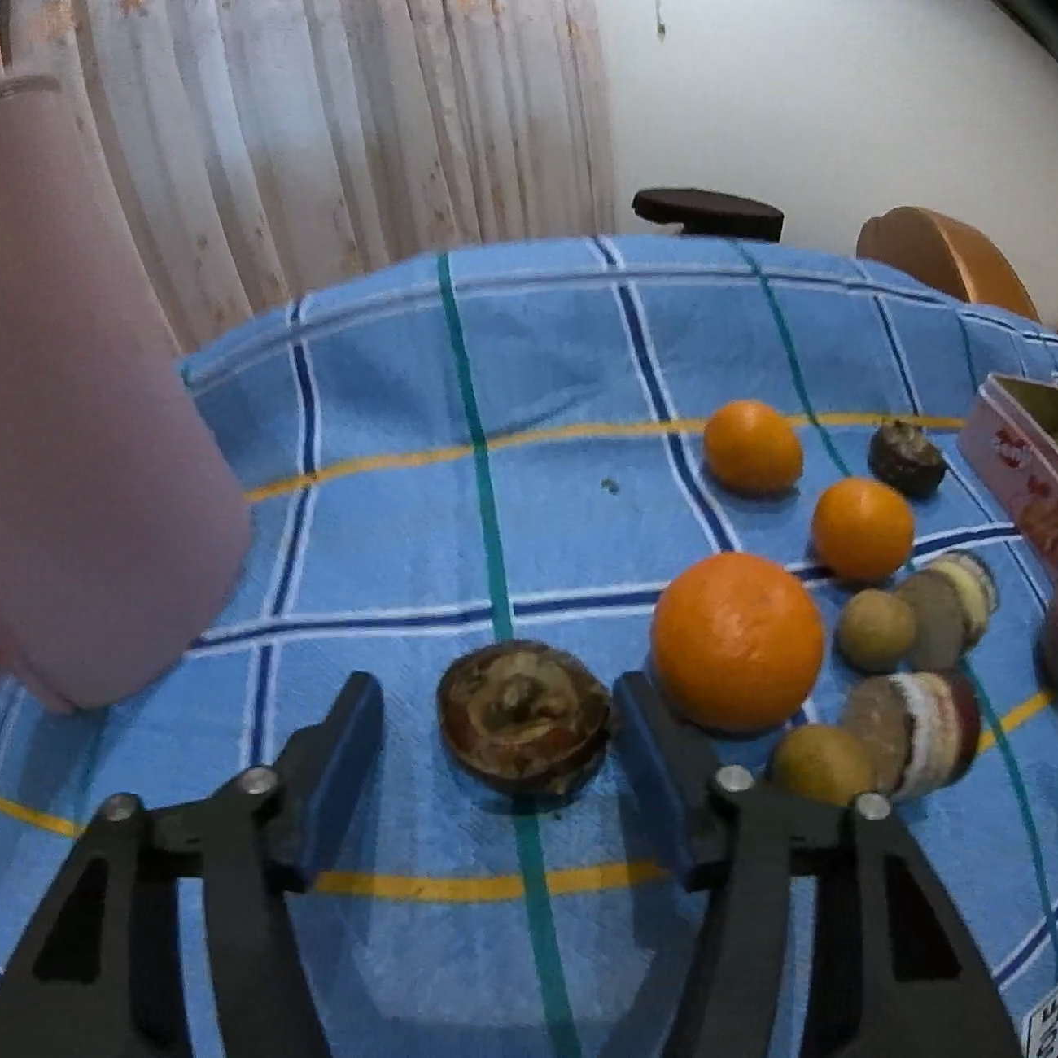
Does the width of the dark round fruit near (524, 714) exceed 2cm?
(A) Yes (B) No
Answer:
A
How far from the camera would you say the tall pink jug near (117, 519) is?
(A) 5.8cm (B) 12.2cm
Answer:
B
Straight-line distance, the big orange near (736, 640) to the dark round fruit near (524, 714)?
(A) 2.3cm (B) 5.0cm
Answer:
B
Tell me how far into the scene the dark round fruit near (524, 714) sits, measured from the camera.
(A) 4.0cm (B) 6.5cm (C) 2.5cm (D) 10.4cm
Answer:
D
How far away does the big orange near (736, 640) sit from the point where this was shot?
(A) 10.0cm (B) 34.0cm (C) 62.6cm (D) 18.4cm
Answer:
A
